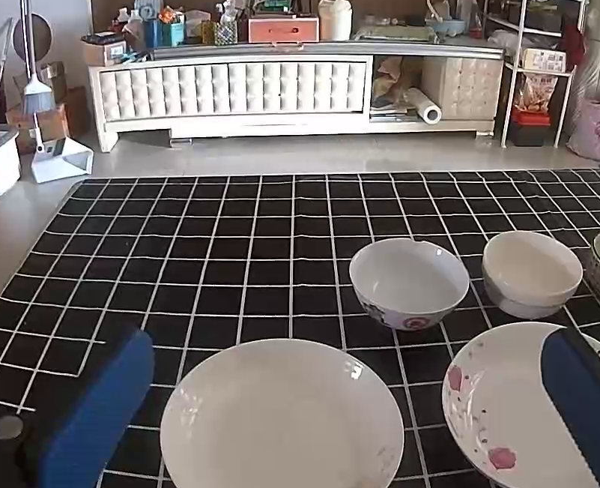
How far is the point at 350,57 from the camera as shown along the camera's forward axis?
168.4cm

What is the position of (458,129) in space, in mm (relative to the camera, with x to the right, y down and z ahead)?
(701, -501, 1901)

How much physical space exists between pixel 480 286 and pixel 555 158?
5.357 ft

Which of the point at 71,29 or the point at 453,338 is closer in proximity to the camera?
the point at 453,338

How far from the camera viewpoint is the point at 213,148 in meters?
1.841

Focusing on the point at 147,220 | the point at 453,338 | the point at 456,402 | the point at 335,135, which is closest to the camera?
the point at 456,402

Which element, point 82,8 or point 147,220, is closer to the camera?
point 147,220

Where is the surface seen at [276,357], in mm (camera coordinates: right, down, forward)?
(-22, 98, 388)

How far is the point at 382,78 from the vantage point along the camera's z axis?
1.908 meters

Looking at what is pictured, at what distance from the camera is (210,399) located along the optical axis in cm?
35.9

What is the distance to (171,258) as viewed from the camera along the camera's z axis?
0.546m

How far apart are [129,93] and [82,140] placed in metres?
0.407

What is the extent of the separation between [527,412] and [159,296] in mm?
387

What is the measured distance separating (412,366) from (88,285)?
367 millimetres

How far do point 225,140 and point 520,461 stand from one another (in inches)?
69.93

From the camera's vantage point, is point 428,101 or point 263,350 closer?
point 263,350

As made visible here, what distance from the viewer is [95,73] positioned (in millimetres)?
1638

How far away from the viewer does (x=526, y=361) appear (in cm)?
38.2

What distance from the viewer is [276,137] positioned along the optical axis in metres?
1.920

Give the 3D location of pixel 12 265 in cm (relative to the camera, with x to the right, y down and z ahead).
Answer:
(-89.1, 9.1, 122.0)

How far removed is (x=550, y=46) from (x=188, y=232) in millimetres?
1788

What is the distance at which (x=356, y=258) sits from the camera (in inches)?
17.91

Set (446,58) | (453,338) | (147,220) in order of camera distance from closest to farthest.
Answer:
(453,338)
(147,220)
(446,58)
